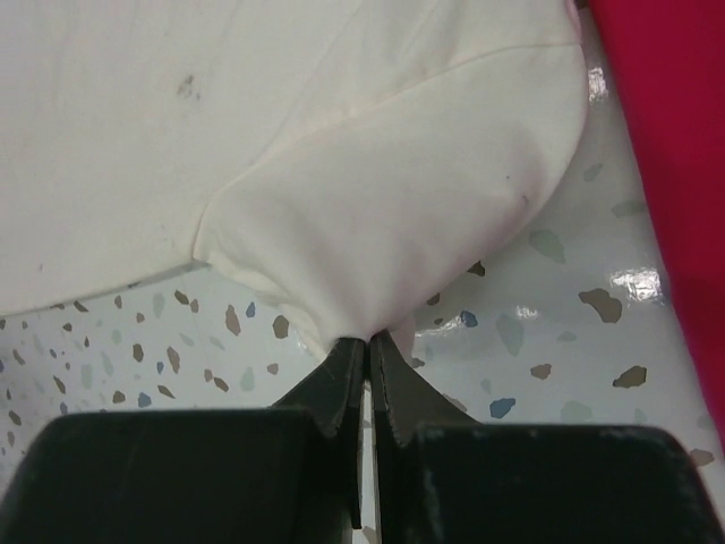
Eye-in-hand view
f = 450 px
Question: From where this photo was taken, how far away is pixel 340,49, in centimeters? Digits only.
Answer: 21.4

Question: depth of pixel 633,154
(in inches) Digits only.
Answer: 7.0

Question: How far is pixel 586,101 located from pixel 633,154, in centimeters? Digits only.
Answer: 2.9

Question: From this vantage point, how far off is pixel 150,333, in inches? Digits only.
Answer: 13.1

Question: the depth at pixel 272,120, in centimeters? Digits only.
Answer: 24.5

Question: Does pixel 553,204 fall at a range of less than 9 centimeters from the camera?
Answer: Nope.

